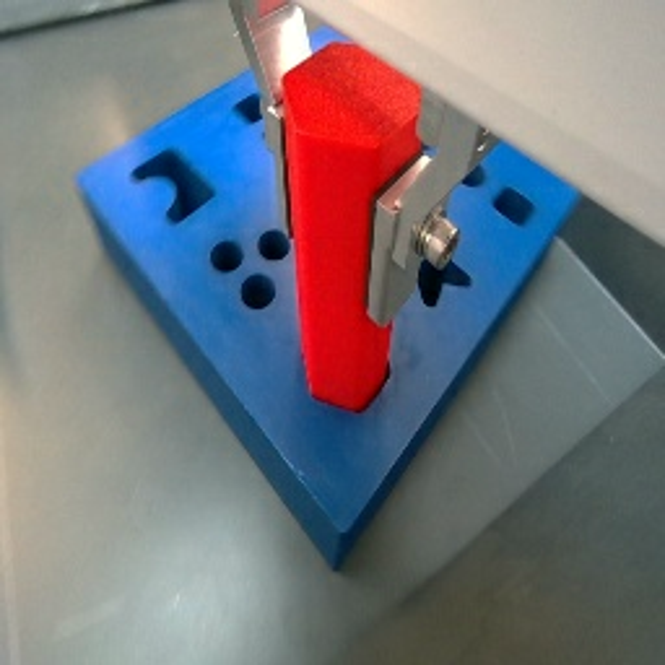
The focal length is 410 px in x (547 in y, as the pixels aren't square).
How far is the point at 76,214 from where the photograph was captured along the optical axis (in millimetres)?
304

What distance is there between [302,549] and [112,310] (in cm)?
17.0

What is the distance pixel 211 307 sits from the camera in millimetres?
208

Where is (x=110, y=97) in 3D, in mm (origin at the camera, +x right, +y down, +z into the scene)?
(-199, -163, 372)

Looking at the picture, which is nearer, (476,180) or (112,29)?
(476,180)

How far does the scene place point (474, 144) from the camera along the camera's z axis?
0.090 metres

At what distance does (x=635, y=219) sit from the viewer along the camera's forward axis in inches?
2.43

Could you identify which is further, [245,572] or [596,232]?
[596,232]

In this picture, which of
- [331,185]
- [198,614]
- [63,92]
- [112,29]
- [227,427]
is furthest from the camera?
[112,29]

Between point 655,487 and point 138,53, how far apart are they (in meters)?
0.486

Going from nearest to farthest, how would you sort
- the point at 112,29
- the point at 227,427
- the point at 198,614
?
the point at 198,614
the point at 227,427
the point at 112,29

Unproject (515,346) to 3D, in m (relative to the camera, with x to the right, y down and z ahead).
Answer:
(0.125, 0.007, 0.265)

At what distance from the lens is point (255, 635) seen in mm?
187

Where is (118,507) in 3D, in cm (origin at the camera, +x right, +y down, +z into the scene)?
(-10.8, 6.9, 21.0)

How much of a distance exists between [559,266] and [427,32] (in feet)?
0.896

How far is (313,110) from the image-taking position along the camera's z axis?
0.373ft

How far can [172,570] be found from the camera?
0.198 metres

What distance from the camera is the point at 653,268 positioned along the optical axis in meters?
0.265

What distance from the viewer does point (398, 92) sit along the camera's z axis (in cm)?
11.6

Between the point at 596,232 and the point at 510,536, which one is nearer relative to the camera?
the point at 510,536

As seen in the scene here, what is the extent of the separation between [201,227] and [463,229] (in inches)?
6.12

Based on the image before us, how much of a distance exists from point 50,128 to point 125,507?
27.9cm

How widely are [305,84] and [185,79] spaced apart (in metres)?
0.326
